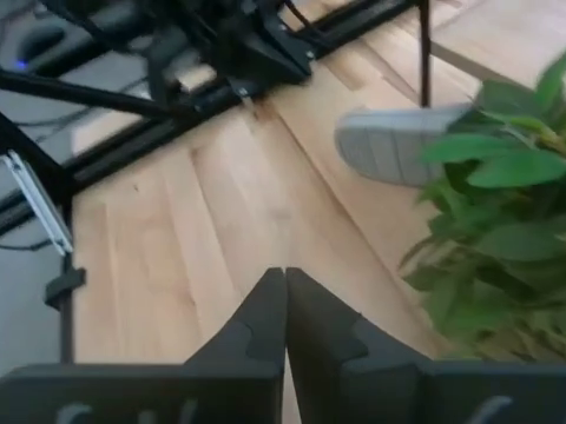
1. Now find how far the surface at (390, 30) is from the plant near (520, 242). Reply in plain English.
It comes to 48.2 cm.
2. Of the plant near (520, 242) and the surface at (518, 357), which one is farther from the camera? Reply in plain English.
The surface at (518, 357), it's more distant.
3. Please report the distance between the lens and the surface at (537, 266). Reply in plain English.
16.7 cm.
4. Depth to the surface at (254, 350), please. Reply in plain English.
6.1 cm.
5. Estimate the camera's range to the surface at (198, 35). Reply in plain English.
Somewhere near 30.7 cm.
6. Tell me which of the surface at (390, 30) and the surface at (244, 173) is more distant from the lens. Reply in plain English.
The surface at (390, 30), by depth.
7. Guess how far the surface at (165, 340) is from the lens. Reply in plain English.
Maybe 37.8 cm.
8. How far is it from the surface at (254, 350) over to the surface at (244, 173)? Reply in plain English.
The distance is about 42.8 cm.
